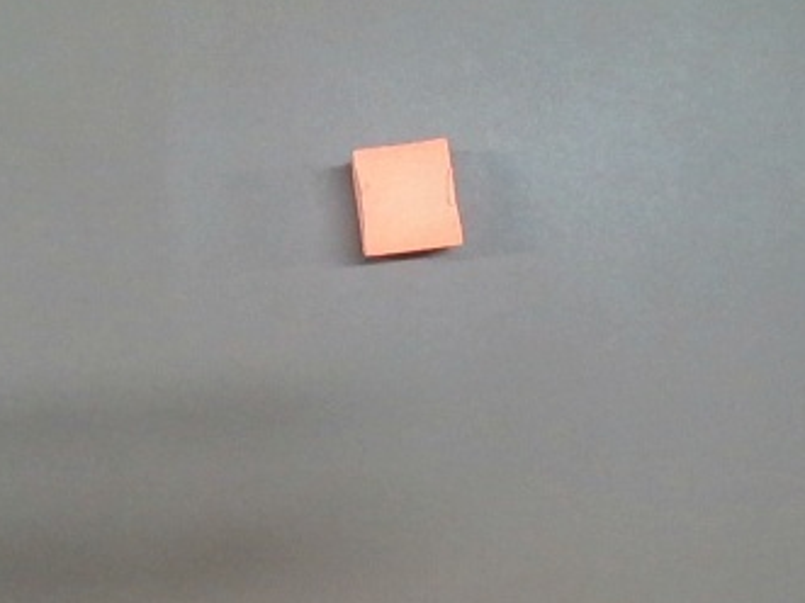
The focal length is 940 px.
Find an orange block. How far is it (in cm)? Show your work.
Pixel: (407, 212)
Endpoints: (399, 144), (414, 252)
Size in the image = √((414 − 399)² + (252 − 144)²) = 109 px
True size ≈ 6.5 cm
Depth = focal length × true size / size in the image = 940 × 6.5 / 109 = 56.1 cm
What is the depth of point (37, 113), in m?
0.608
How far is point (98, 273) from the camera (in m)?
0.629
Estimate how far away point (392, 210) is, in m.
0.569
